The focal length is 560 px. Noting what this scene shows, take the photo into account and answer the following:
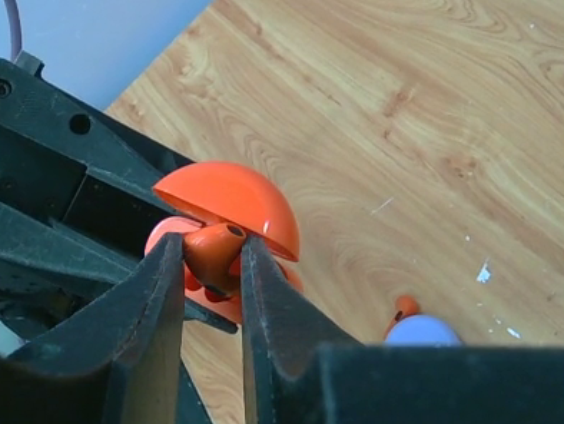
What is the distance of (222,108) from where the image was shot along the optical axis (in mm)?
591

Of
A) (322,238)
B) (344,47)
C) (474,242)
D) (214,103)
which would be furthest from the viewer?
(214,103)

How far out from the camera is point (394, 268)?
0.421 m

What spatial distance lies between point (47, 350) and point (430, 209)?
38.0 centimetres

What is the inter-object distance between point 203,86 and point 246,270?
53.2cm

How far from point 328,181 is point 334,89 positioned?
9.8cm

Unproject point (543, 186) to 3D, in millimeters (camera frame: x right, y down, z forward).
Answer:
(177, -18, 392)

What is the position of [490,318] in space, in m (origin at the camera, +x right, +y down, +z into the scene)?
(0.134, 0.068, 0.374)

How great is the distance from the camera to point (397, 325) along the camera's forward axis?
38.4cm

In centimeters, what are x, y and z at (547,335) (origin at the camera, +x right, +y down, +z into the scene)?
(16.0, 7.5, 35.5)

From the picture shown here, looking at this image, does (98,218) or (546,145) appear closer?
(98,218)

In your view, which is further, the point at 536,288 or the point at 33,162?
the point at 536,288

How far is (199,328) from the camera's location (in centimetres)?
48.3

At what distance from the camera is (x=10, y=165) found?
204 mm

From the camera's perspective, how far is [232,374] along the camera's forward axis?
1.476 feet

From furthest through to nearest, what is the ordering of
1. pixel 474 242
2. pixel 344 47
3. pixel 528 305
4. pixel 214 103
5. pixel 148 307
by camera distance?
1. pixel 214 103
2. pixel 344 47
3. pixel 474 242
4. pixel 528 305
5. pixel 148 307

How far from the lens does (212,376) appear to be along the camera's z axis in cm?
45.8

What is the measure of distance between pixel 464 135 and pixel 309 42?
205 millimetres

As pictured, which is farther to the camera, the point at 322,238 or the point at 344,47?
the point at 344,47

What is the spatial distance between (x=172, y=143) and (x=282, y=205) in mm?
477

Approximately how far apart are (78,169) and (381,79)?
347 millimetres

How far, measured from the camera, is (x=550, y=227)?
380 millimetres

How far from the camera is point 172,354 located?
105 mm
